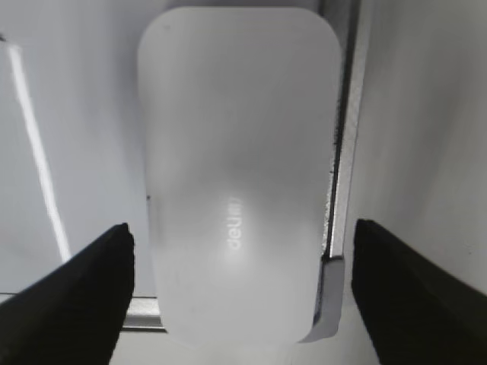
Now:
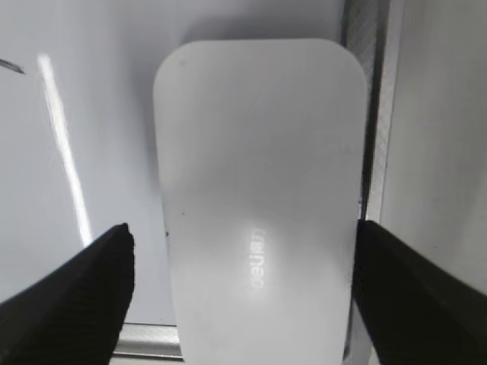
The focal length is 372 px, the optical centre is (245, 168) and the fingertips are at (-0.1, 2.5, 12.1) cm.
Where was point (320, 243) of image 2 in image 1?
[295, 206]
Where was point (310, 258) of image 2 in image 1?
[285, 220]
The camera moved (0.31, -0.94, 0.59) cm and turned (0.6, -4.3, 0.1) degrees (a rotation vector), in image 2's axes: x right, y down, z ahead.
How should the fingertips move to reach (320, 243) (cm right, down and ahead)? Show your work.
Match in image 1: (295, 206)
Lens distortion: small
Without the rotation = (295, 206) rotated by (-0.6, 4.3, -0.1) degrees = (324, 210)
Parallax in y = 210 − 243 = -33 px
Pixels from centre = 210 − 168 = 42 px
Depth = (focal length × move down − pixels from centre × move ahead) ÷ parallax = (372 × (-0.94) − 42 × 0.59) ÷ (-33) = (-349.68 − 24.78) ÷ (-33) = -374.46 ÷ (-33) = 11.3 cm
Right of the camera = (x − centre x) × depth ÷ focal length = (320 − 245) × 11.3 ÷ 372 = 2.3 cm
Down from the camera = (y − centre y) × depth ÷ focal length = (243 − 168) × 11.3 ÷ 372 = 2.3 cm
From the fingertips = (right, down, depth) − fingertips = (2.3, 2.3, 11.3) − (-0.1, 2.5, 12.1) = (2.4, -0.2, -0.8) cm
Is that point where the fingertips would close? maybe
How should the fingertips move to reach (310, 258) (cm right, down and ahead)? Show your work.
Match in image 1: (285, 220)
Lens distortion: small
Without the rotation = (285, 220) rotated by (-0.6, 4.3, -0.1) degrees = (314, 224)
Parallax in y = 224 − 258 = -34 px
Pixels from centre = 224 − 168 = 56 px
Depth = (focal length × move down − pixels from centre × move ahead) ÷ parallax = (372 × (-0.94) − 56 × 0.59) ÷ (-34) = (-349.68 − 33.04) ÷ (-34) = -382.72 ÷ (-34) = 11.3 cm
Right of the camera = (x − centre x) × depth ÷ focal length = (310 − 245) × 11.3 ÷ 372 = 2.0 cm
Down from the camera = (y − centre y) × depth ÷ focal length = (258 − 168) × 11.3 ÷ 372 = 2.7 cm
From the fingertips = (right, down, depth) − fingertips = (2.0, 2.7, 11.3) − (-0.1, 2.5, 12.1) = (2.1, 0.2, -0.8) cm
Is that point where the fingertips would close? maybe
